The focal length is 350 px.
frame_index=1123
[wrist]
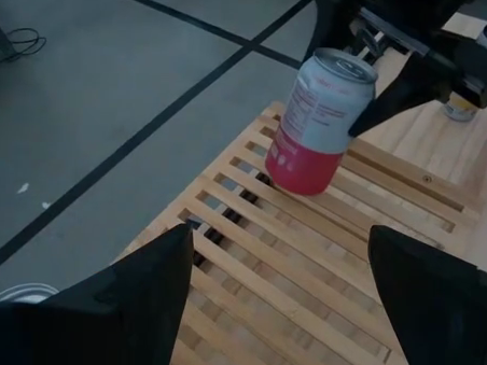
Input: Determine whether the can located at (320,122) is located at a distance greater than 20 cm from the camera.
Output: Yes.
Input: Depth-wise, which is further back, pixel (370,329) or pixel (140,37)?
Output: pixel (140,37)
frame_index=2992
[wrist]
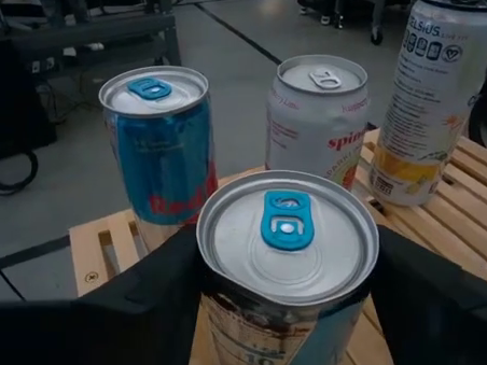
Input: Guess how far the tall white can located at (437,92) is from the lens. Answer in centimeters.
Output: 22
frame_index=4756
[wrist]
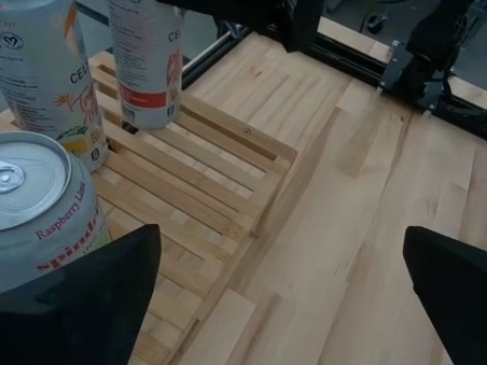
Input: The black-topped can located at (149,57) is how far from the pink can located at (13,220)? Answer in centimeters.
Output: 17
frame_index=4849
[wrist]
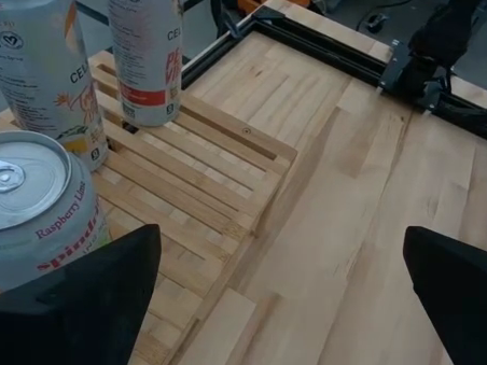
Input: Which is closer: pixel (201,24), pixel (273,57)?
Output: pixel (273,57)
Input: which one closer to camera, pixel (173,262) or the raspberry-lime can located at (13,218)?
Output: raspberry-lime can located at (13,218)
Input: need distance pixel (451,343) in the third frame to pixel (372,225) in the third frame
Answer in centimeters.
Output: 46
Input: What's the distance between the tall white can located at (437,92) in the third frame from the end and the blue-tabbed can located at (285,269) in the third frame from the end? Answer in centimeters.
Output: 19
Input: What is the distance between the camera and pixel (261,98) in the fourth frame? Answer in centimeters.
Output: 66
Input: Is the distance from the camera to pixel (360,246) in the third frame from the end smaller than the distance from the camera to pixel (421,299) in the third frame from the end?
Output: No.
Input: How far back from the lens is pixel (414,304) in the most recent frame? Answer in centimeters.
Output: 46
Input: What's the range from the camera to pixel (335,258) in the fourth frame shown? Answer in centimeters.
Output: 48
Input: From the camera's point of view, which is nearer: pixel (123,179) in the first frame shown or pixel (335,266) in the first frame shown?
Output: pixel (335,266) in the first frame shown
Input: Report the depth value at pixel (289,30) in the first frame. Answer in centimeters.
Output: 227
